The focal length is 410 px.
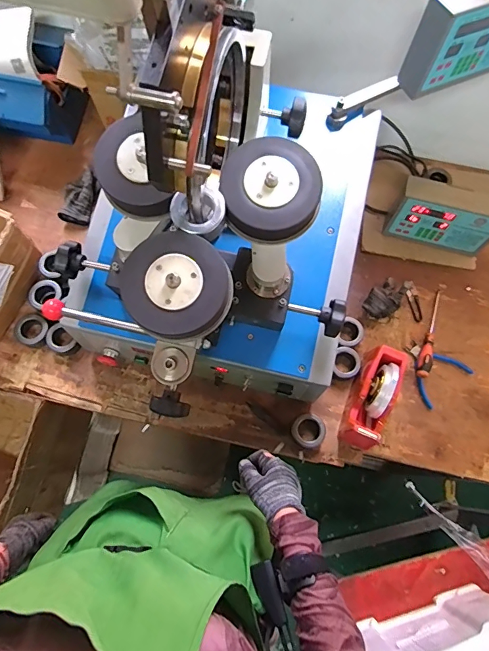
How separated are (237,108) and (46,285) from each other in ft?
1.79

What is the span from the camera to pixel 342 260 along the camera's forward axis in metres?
0.74

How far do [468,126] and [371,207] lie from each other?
27.7 cm

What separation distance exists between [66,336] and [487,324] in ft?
3.09

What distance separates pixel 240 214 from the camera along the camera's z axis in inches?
20.75

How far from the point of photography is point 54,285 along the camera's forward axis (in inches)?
34.52

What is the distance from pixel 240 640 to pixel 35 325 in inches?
30.93

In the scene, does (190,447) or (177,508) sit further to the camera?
(190,447)

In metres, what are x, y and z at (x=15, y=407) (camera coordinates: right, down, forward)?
(-0.643, 0.231, 1.146)

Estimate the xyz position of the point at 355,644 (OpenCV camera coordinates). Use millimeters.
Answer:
(116, 335, 428)

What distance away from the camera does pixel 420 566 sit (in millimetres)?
745

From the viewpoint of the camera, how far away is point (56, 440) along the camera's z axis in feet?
3.25

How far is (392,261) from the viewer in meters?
0.97

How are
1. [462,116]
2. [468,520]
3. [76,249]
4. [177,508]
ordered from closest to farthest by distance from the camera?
1. [177,508]
2. [76,249]
3. [462,116]
4. [468,520]

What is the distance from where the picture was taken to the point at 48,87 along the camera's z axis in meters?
0.92

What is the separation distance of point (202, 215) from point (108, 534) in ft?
1.35

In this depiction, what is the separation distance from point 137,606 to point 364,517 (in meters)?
1.27

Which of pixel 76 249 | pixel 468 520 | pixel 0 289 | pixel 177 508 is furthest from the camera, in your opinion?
pixel 468 520

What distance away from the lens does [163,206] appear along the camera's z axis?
1.771 ft

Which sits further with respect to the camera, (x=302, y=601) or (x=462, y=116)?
(x=462, y=116)

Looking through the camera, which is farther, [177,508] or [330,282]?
[330,282]

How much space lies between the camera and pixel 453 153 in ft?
3.37

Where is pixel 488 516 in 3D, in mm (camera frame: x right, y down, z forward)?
(694, 544, 1164)
